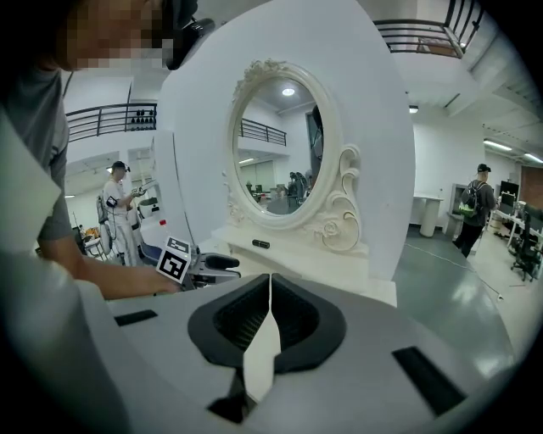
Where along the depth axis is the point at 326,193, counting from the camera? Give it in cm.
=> It's roughly 35.5 centimetres from the lens.
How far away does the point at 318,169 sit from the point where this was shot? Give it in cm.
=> It's 38.6 centimetres away.
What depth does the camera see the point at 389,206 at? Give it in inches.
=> It's about 11.1 inches away.
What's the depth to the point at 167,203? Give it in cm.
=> Roughly 130.3 centimetres from the viewpoint.
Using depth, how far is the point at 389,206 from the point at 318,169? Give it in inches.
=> That's roughly 9.2 inches.
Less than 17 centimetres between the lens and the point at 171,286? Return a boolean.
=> false
